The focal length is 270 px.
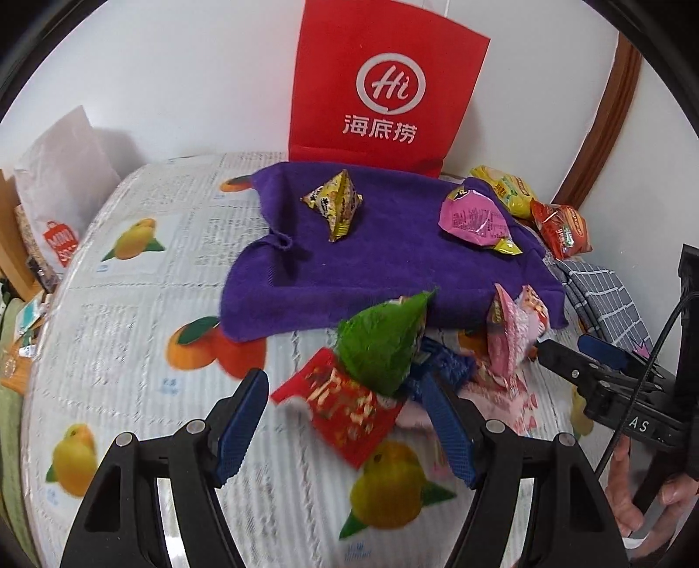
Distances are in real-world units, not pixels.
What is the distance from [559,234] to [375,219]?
0.341 metres

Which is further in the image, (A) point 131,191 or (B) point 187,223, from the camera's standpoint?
(A) point 131,191

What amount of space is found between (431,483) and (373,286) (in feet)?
0.559

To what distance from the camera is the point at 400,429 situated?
0.173 metres

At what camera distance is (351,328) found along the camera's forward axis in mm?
175

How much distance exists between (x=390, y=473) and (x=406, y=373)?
0.071m

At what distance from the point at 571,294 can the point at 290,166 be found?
435 millimetres

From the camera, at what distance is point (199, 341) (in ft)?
0.601

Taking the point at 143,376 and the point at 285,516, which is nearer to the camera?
the point at 285,516

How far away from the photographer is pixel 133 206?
260mm

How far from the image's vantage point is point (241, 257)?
0.191 m

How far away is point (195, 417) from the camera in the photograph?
0.496ft

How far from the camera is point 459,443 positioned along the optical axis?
7.1 centimetres

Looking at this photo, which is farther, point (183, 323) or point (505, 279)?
point (505, 279)

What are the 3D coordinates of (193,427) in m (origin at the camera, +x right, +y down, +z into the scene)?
(-0.048, 0.039, 0.069)

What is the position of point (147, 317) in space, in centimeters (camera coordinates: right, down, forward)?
(-16.9, 1.2, 18.4)

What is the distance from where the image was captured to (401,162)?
12.88 inches
